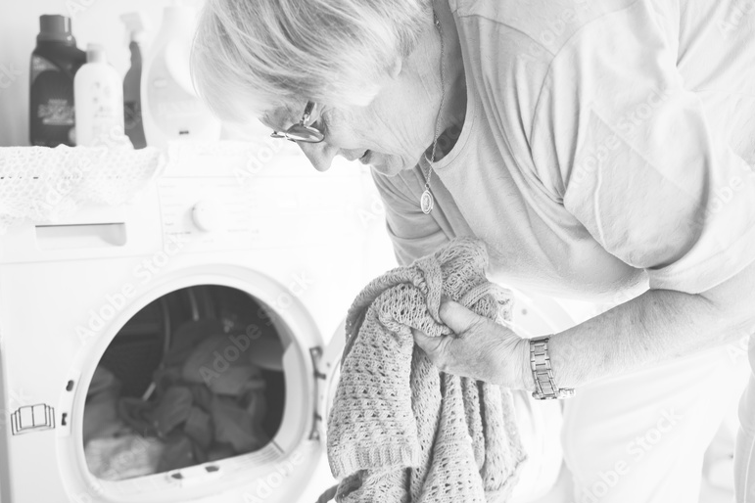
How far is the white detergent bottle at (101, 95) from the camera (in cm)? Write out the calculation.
Opposite edges: (98, 44), (102, 146)
True size ≈ 18.8 cm
Apparent size = √((102 − 98)² + (146 − 44)²) = 102 px
Focal length ≈ 800 px
Depth = focal length × true size ÷ apparent size = 800 × 18.8 ÷ 102 = 147.5 cm
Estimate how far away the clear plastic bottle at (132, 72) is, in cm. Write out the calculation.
Opposite edges: (131, 12), (136, 148)
True size ≈ 27.9 cm
Apparent size = √((136 − 131)² + (148 − 12)²) = 136 px
Depth = focal length × true size ÷ apparent size = 800 × 27.9 ÷ 136 = 164.1 cm
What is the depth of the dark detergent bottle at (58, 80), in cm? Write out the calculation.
Opposite edges: (63, 15), (46, 146)
True size ≈ 26.4 cm
Apparent size = √((63 − 46)² + (146 − 15)²) = 132 px
Depth = focal length × true size ÷ apparent size = 800 × 26.4 ÷ 132 = 160.0 cm
